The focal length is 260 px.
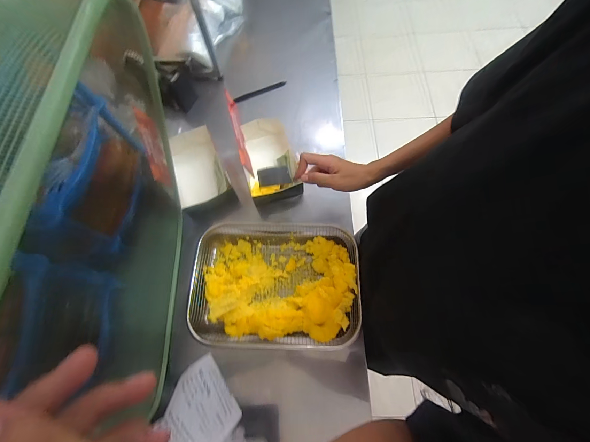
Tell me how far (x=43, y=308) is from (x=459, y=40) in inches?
91.53

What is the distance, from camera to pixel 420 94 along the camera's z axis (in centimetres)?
162.3

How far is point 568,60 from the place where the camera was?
1.029 feet

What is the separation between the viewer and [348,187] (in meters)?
0.42

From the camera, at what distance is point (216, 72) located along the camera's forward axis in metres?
0.69

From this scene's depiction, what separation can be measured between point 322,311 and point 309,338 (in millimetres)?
50

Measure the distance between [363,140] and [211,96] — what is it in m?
1.11

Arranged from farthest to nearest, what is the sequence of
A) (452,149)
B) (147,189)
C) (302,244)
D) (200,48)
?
(200,48)
(147,189)
(302,244)
(452,149)

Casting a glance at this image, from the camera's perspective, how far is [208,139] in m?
0.62

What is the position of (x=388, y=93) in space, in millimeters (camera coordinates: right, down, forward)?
(581, -799, 1635)

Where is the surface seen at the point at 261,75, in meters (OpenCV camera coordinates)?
(-0.093, -0.405, 0.730)

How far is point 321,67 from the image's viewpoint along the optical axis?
696 millimetres

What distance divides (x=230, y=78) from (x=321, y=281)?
0.59 m

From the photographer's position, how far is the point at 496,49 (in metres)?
1.64

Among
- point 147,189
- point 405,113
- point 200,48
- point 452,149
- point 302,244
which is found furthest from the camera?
point 405,113

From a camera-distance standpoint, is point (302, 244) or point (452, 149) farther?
point (302, 244)

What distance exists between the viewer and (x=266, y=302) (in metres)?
0.49

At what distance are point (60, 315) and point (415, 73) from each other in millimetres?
1984

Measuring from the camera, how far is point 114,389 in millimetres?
119

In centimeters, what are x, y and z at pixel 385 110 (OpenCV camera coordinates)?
(54.4, -67.0, 158.4)

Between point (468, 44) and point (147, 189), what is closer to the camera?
point (147, 189)

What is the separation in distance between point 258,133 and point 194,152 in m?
0.16

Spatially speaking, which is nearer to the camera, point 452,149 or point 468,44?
point 452,149
